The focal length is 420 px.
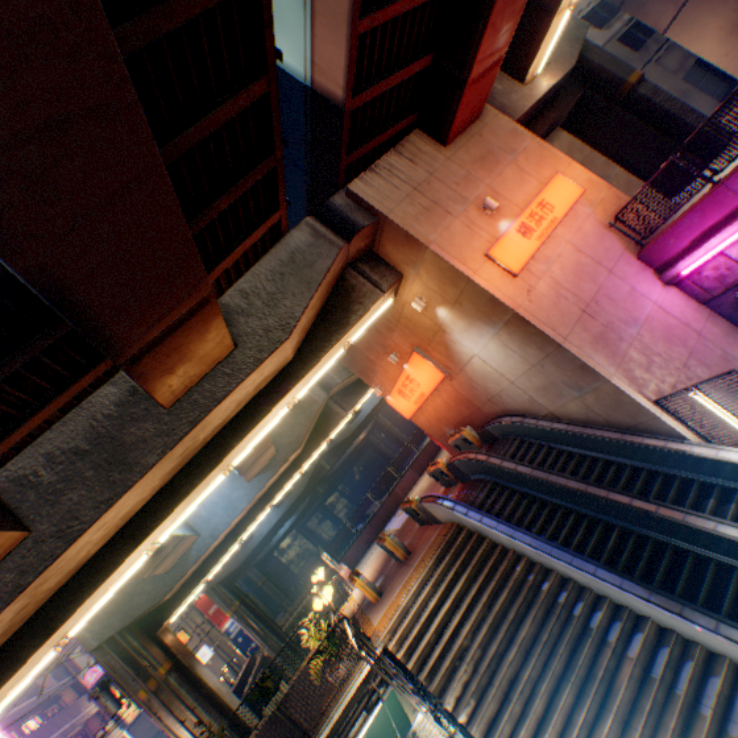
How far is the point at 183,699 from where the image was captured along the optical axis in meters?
19.3

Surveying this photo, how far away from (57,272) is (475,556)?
11.8 meters

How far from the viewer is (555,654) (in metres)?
9.34

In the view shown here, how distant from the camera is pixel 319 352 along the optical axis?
12140 mm

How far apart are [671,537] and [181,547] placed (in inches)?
762

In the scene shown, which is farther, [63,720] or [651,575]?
[63,720]

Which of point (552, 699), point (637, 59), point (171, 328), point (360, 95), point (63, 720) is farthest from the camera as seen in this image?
point (63, 720)

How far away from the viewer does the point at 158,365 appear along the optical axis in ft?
27.2

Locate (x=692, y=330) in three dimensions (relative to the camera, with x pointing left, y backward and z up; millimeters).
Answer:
(-9295, -11897, 1125)

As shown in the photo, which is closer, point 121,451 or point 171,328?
point 171,328

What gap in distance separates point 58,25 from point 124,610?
76.0 ft

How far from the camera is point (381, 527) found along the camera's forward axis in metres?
27.7

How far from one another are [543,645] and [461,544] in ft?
11.8

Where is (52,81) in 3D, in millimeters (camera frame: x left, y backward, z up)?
(2851, -3798, 2598)

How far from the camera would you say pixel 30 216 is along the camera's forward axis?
445 cm

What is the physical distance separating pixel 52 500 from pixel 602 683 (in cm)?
1172

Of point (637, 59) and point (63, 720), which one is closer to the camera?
point (637, 59)

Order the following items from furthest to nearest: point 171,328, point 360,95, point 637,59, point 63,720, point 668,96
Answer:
point 63,720
point 637,59
point 668,96
point 360,95
point 171,328

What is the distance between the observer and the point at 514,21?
36.4 ft

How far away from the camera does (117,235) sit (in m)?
5.48

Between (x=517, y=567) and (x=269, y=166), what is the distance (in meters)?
11.7

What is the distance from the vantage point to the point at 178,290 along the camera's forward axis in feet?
23.7

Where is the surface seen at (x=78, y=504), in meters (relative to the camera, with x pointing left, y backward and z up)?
(5.88, -8.73, -2.73)
